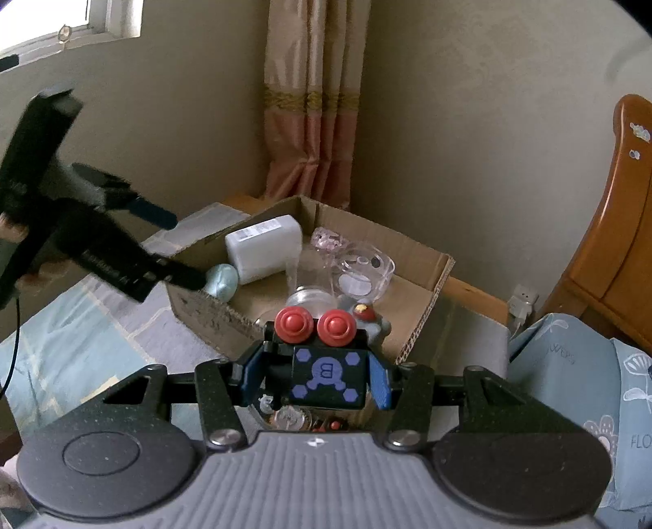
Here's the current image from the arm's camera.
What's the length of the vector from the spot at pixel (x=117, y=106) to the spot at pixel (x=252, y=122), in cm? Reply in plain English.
38.1 cm or so.
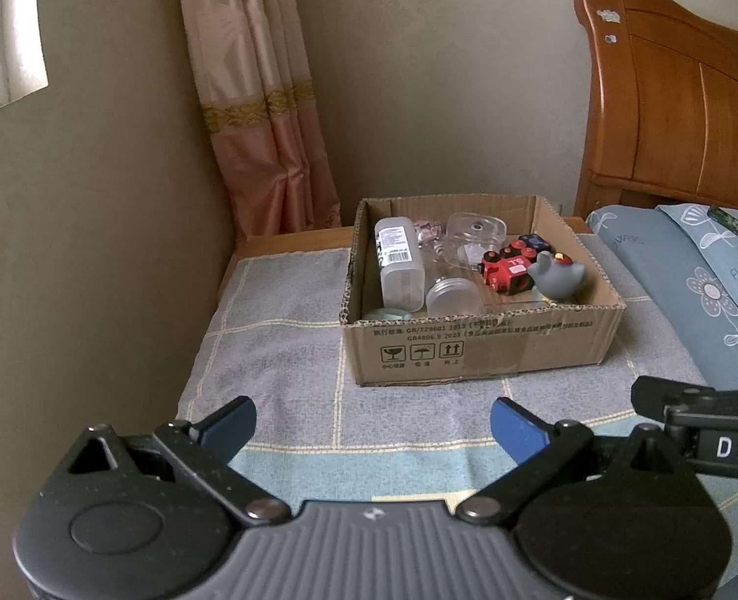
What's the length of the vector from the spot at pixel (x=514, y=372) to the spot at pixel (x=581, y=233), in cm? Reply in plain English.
32.5 cm or so.
